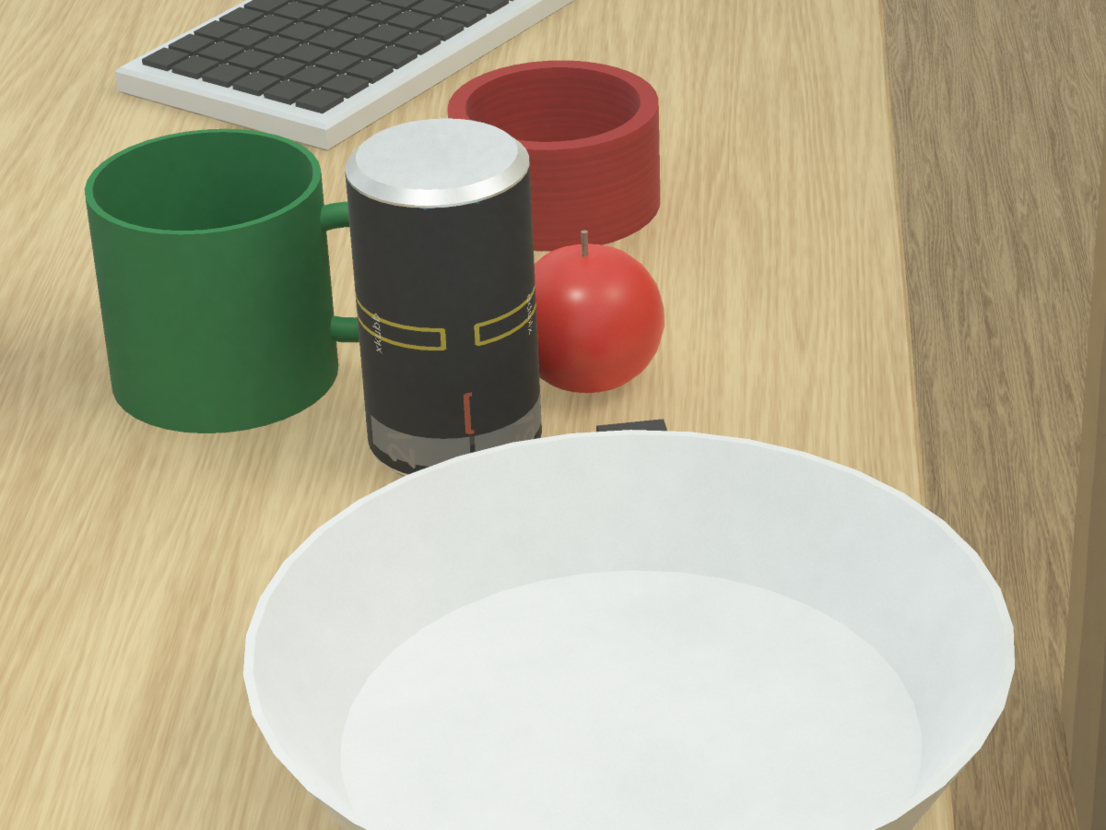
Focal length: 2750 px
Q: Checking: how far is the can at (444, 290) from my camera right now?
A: 97.3 cm
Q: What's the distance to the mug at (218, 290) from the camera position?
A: 102.6 cm
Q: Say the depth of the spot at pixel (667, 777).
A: 86.3 cm
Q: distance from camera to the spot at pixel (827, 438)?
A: 103.8 cm
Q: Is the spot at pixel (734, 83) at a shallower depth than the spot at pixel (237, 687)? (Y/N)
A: N
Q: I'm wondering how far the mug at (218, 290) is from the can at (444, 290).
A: 10.2 cm
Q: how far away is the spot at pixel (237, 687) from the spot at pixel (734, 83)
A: 50.6 cm
